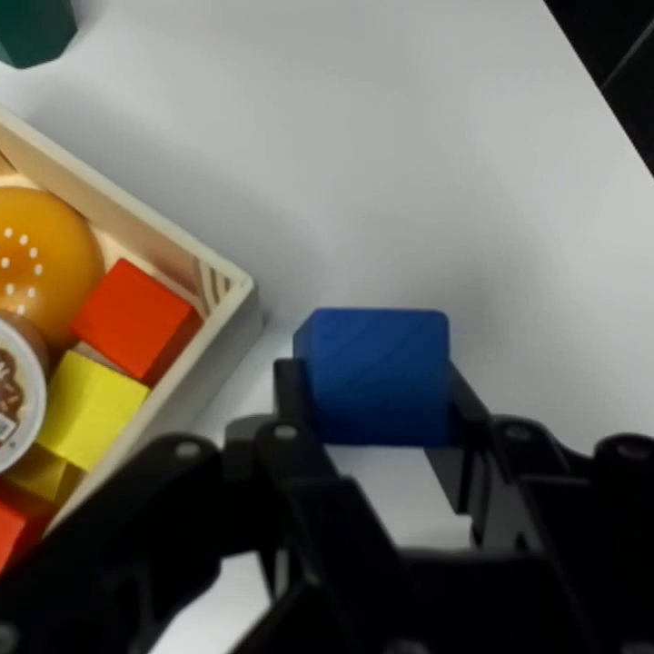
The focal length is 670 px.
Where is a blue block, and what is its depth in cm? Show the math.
Location: (369, 351)
Endpoints: (308, 377), (448, 377)
Size in pixels = 448 − 308 = 140 px
Actual size ≈ 3.0 cm
Distance = focal length × actual size / size in pixels = 670 × 3.0 / 140 = 14.4 cm
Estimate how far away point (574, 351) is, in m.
0.230
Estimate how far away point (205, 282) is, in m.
0.177
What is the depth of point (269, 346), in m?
0.235
